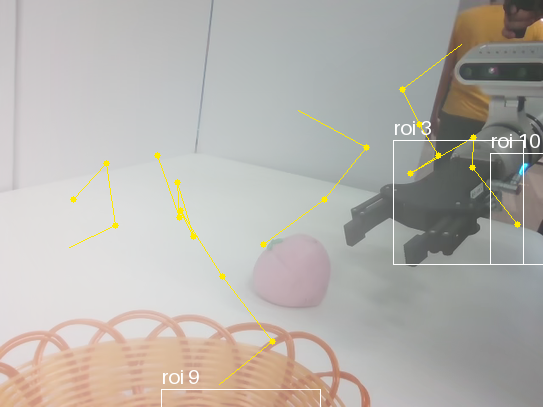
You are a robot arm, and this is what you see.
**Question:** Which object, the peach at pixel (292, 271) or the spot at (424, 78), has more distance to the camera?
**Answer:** The spot at (424, 78)

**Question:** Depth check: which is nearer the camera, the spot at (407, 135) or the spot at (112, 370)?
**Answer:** The spot at (112, 370)

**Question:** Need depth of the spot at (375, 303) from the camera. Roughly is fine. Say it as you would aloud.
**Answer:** Seventeen inches

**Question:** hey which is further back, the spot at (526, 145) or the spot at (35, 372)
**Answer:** The spot at (526, 145)

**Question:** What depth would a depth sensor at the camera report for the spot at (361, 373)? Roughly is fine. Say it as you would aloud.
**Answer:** Thirteen inches

